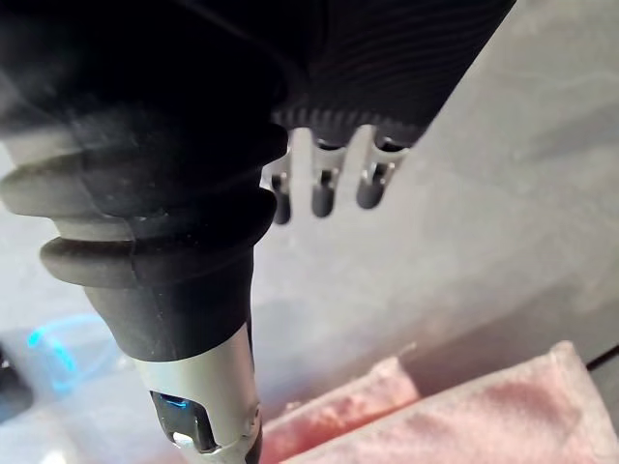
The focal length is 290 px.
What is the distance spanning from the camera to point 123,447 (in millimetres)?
266

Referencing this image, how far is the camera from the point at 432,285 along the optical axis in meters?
0.310

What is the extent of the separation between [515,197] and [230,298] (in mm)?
348

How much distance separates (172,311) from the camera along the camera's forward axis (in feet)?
0.227

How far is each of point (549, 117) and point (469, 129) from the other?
100mm

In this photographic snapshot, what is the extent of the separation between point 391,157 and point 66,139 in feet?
0.575

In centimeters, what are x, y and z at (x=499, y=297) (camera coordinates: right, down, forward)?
(22.3, 6.0, 33.0)

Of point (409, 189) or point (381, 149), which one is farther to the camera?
point (409, 189)

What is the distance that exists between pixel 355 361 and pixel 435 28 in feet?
0.972

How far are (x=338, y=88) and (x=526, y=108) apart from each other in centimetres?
33.2

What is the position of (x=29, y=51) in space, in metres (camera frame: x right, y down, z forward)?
(-0.034, -0.024, 0.035)

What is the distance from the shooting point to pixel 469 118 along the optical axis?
0.941ft

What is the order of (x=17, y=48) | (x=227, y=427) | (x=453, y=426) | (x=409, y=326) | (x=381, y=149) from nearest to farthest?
(x=17, y=48), (x=227, y=427), (x=381, y=149), (x=453, y=426), (x=409, y=326)

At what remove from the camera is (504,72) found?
0.287 m

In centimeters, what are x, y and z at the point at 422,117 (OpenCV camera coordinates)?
(3.5, -3.7, 8.6)

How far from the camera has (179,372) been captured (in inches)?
3.15

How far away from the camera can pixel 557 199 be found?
1.067 ft

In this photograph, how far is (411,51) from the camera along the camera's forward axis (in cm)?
6.5

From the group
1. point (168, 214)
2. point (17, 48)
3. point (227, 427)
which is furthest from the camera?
point (227, 427)

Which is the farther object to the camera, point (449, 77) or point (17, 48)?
point (449, 77)

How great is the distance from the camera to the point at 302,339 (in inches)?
11.34

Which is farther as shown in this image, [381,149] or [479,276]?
[479,276]

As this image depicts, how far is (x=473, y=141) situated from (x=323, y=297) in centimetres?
21.6
